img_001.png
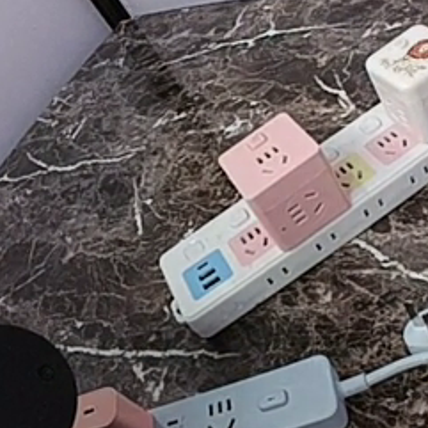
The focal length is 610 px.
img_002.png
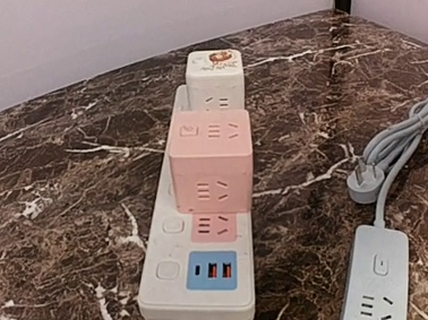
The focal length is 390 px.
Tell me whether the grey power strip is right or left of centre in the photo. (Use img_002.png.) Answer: right
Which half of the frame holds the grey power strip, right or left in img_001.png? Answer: right
